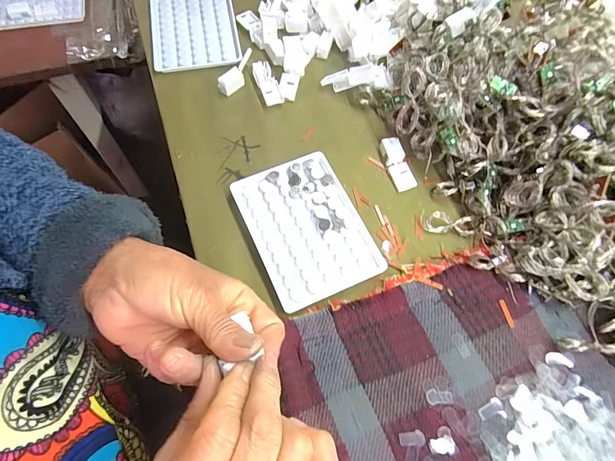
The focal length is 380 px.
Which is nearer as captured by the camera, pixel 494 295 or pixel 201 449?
pixel 201 449

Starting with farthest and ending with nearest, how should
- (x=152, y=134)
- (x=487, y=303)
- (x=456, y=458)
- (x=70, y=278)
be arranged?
(x=152, y=134) > (x=487, y=303) > (x=456, y=458) > (x=70, y=278)

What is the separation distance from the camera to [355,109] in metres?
0.404

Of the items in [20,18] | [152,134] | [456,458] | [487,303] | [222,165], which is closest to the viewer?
[456,458]

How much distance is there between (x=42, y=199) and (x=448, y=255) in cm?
31.0

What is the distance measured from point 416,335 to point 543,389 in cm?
9.7

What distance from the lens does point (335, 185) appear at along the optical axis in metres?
0.350

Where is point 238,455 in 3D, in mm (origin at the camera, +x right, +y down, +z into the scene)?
(-30, 99, 168)

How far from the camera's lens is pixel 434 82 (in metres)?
0.336

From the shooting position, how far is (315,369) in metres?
0.283

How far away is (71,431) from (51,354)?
0.158 ft

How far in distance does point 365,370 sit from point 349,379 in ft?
0.045

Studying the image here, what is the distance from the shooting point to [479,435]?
26.8 centimetres

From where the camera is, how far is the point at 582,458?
25.7cm

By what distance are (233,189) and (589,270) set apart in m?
0.293

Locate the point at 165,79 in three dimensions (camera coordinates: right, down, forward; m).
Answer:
(-0.152, -0.161, 0.409)

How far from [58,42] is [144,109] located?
63.9cm

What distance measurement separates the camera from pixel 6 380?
21.2 cm

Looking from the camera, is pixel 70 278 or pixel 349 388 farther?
pixel 349 388

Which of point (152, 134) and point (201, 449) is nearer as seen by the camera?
point (201, 449)

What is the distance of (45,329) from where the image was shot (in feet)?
0.796

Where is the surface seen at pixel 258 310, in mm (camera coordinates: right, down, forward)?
(-33, 55, 262)

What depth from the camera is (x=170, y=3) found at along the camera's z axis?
1.511 ft
